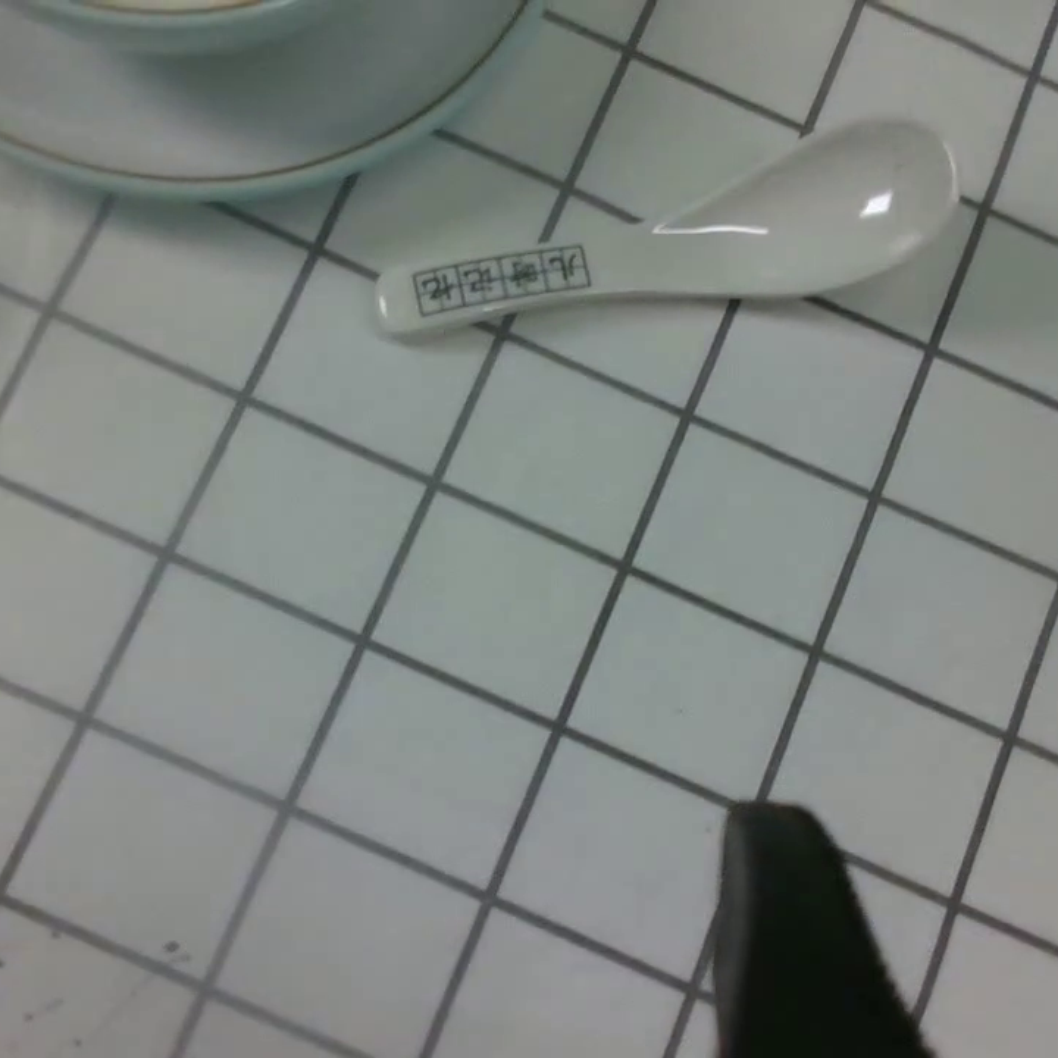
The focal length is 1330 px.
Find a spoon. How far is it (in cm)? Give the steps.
Location: (838, 210)
Opposite edges: (494, 317), (954, 170)
Apparent size = √((954 − 494)² + (317 − 170)²) = 483 px
True size ≈ 10.9 cm
Distance = focal length × true size / apparent size = 1330 × 10.9 / 483 = 30.0 cm
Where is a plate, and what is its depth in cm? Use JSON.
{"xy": [250, 122], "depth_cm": 30.7}
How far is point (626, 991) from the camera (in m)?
0.29
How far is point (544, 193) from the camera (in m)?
0.32
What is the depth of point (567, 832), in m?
0.29
